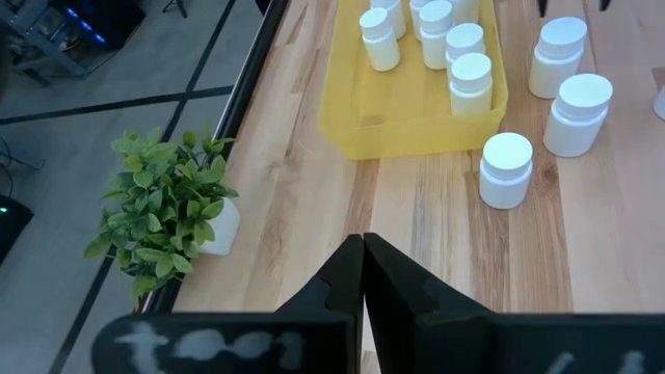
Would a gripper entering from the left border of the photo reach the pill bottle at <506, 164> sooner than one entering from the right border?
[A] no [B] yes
A
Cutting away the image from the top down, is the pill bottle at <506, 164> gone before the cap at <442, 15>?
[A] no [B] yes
A
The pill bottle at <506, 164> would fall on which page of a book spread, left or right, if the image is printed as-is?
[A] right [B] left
A
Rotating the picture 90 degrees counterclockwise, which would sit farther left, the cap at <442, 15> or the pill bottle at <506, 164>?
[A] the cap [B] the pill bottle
A
